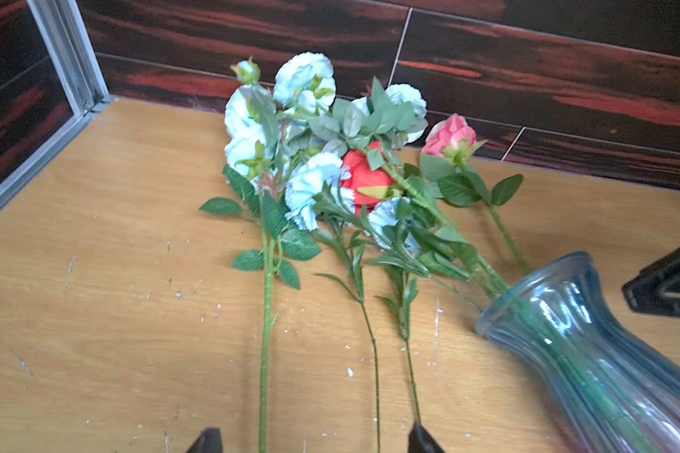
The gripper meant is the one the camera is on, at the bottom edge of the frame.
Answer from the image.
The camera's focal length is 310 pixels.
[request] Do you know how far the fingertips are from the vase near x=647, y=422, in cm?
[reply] Roughly 22.8 cm.
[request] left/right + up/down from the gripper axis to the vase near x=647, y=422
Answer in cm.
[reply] 20.6 cm right, 7.4 cm down.
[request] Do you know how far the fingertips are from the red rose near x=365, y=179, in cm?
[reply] Roughly 25.9 cm.
